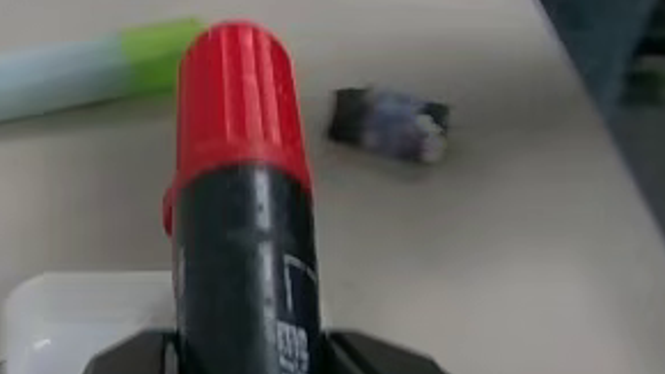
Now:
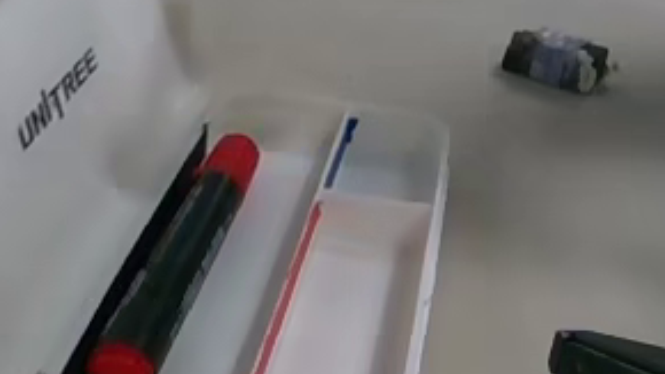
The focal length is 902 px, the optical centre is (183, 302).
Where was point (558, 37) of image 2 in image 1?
[389, 97]
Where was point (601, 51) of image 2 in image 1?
[441, 110]
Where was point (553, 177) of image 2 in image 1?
[439, 319]
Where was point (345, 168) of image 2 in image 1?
out of view
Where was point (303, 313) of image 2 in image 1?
out of view
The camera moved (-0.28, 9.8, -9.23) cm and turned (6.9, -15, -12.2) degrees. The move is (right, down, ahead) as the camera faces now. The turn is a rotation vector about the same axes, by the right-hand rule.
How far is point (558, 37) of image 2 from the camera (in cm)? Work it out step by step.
Same point in image 1: (389, 97)
Lens distortion: small
Without the rotation = (389, 97) rotated by (-6.9, 15, 12.2) degrees = (684, 271)
Shift in y = 271 − 37 = 234 px
Pixels from centre = 271 − 302 = -31 px
Depth = (focal length × move down − pixels from centre × move ahead) ÷ shift = (902 × 9.8 − (-31) × (-9.23)) ÷ 234 = (8839.6 − 286.13) ÷ 234 = 8553.47 ÷ 234 = 36.6 cm
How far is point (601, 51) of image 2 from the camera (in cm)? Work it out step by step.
Same point in image 1: (441, 110)
Lens distortion: too large to triangulate
Depth by eye ≈ 35.2 cm
